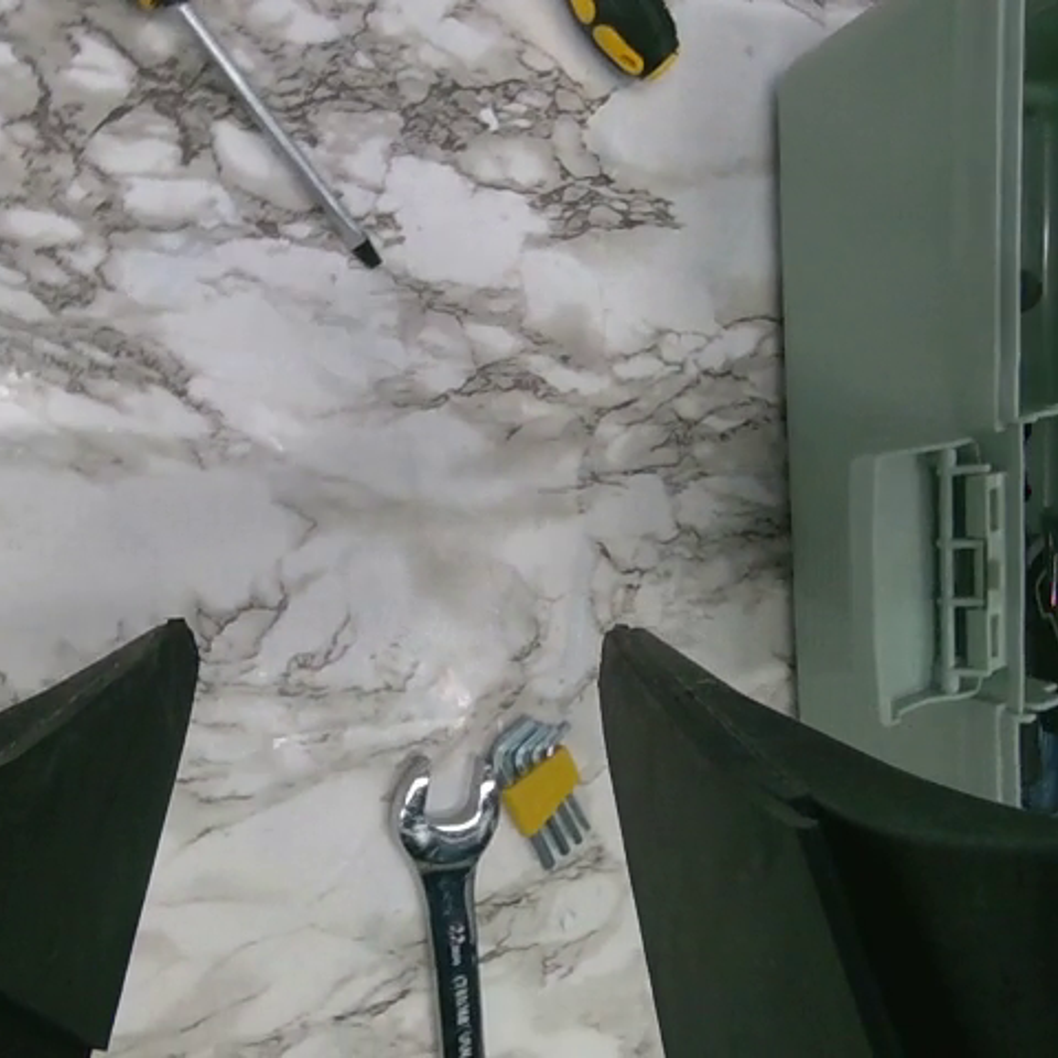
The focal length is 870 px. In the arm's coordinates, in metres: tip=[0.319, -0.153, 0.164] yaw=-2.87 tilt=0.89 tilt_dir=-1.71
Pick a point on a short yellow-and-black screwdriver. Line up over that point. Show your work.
Short yellow-and-black screwdriver: pixel (649, 42)
Where the gripper would land: (220, 564)
Error right in the image: about 0.152 m
Error up in the image: about 0.184 m
Image right, in the arm's axes = (cos(yaw), sin(yaw)) = (cos(-2.87), sin(-2.87)) = (-0.963, -0.268)
Image up, in the arm's axes = (-sin(yaw), cos(yaw)) = (0.268, -0.963)
Move = error right * image right + error up * image up = 0.152 * (-0.963, -0.268) + 0.184 * (0.268, -0.963) = (-0.097, -0.218) m
Target = tip + move = (0.319, -0.153) + (-0.097, -0.218) = (0.222, -0.371) m
Distance to move = sqrt((-0.097)^2 + (-0.218)^2) = 0.239 m
Already lined up (within 0.02 m)? 0.239 >= 0.02, so no
